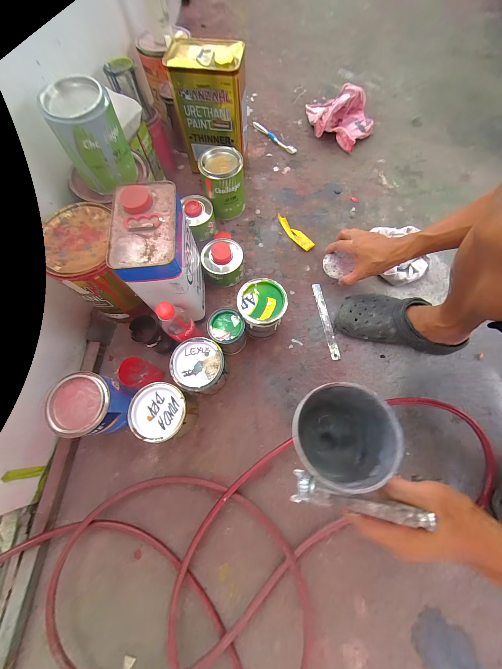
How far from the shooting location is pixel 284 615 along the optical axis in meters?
0.423

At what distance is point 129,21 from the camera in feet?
2.497

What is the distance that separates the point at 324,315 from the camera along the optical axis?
599 millimetres

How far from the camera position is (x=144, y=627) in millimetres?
426

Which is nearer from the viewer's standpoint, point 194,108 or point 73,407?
point 73,407

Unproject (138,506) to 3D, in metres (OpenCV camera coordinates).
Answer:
(-0.220, 0.337, 0.481)

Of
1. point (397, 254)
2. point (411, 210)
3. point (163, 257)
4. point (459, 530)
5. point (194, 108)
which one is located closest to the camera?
point (459, 530)

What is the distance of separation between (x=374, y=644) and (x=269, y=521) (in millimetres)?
239

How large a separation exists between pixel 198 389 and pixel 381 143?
92.4 cm

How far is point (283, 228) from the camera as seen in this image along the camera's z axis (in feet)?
2.261

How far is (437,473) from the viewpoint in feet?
1.586

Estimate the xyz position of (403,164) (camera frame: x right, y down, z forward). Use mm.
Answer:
(464, -518, 746)

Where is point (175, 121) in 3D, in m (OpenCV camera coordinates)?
(-0.230, -0.649, 0.749)

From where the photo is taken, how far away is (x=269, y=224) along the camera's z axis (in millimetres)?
695

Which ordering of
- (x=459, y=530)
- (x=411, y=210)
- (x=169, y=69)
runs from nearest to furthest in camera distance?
(x=459, y=530), (x=169, y=69), (x=411, y=210)

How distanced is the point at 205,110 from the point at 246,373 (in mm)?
651

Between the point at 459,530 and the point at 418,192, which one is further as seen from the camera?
the point at 418,192

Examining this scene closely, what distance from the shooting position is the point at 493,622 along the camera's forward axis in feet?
1.380

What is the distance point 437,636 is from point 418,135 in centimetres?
122.9

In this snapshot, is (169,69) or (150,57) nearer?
(169,69)

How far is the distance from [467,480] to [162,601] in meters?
0.613

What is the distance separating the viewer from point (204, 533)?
458 mm

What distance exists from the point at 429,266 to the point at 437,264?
31 millimetres
